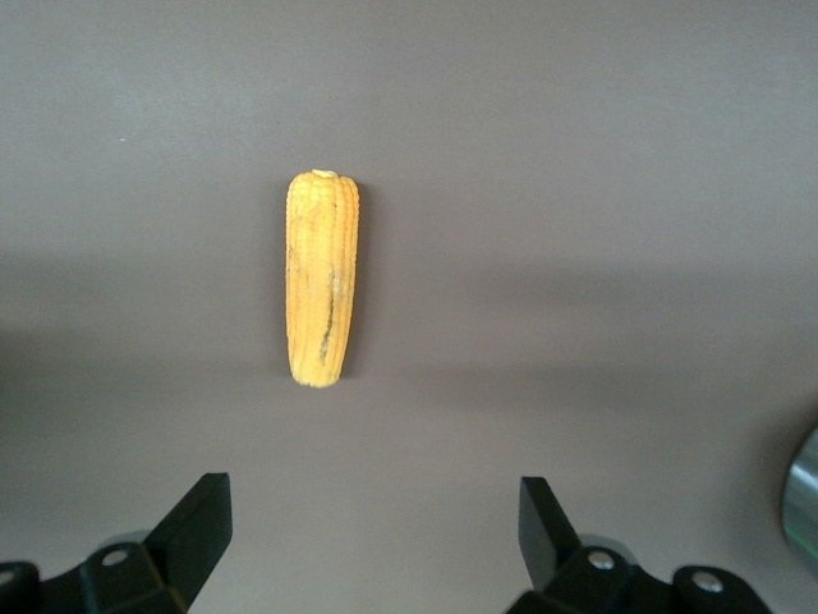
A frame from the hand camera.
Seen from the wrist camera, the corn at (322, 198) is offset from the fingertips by 4.6 cm left.
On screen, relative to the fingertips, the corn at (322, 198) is higher.
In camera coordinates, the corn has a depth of 32.1 cm.
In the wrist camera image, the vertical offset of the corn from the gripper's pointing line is 11.2 cm up.
